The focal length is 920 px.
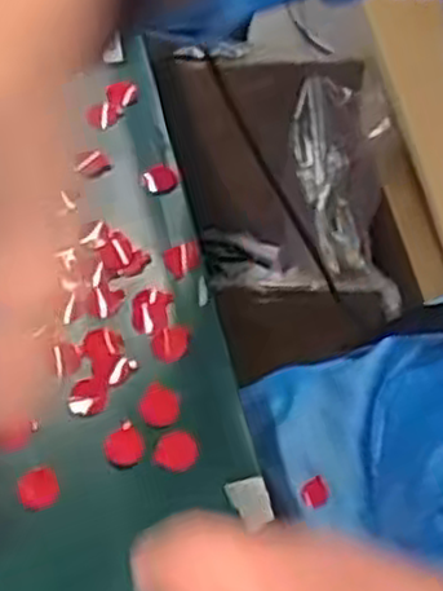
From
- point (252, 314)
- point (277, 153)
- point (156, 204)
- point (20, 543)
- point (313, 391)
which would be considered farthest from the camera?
point (277, 153)

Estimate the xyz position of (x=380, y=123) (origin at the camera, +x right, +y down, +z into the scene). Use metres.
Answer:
(0.160, -0.173, 0.913)

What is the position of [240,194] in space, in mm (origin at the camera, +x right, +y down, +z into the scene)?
(22, -114, 1035)

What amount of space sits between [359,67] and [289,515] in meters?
0.569

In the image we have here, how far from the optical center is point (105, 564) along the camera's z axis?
35.5 cm

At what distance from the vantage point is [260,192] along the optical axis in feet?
3.430

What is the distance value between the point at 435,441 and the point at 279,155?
23.32 inches

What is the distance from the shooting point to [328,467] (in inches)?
21.11

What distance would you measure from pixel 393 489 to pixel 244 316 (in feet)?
1.164

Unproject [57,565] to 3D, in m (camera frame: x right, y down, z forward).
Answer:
(-0.061, 0.102, 0.352)

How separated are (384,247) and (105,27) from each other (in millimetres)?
695

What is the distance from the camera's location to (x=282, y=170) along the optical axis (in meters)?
1.022

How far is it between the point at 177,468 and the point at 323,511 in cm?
17.5

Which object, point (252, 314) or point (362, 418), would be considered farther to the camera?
point (252, 314)

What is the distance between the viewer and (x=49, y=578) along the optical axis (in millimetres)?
350

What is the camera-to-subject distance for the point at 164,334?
0.398m

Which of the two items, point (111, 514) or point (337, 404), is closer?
point (111, 514)

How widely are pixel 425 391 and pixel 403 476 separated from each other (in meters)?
0.060

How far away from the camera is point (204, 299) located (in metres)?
0.406

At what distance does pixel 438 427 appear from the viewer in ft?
1.569

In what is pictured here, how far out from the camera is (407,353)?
578 mm

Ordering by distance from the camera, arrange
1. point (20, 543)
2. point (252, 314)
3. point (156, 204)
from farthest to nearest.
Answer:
point (252, 314) > point (156, 204) > point (20, 543)

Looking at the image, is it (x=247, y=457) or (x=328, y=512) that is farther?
(x=328, y=512)
